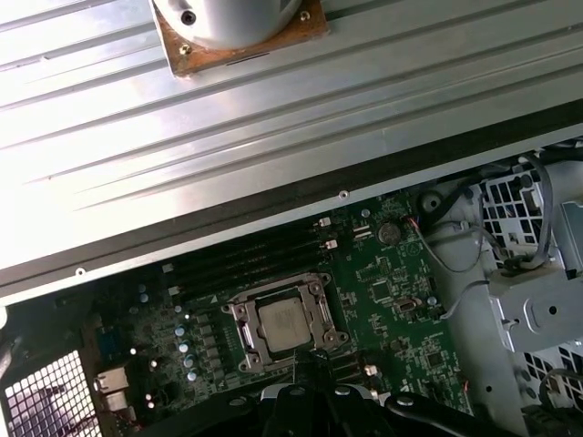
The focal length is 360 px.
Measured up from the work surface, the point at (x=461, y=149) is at 16.6 cm.
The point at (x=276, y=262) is 1.9 cm above the work surface.
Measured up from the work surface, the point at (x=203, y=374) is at 1.9 cm.
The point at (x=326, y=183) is 16.6 cm above the work surface.
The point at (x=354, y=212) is 1.5 cm above the work surface.
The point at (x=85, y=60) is 0.0 cm above the work surface.
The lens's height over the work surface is 34.7 cm.
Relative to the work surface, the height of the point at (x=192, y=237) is 16.7 cm.
